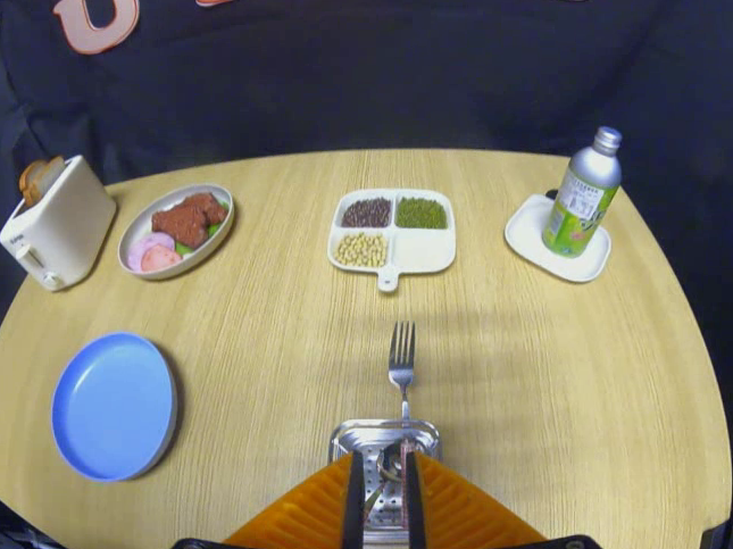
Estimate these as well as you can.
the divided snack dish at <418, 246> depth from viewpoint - 45.3 centimeters
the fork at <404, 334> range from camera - 39.5 centimeters
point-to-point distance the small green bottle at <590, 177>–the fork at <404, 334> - 28.0 centimeters
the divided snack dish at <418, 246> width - 16.1 centimeters
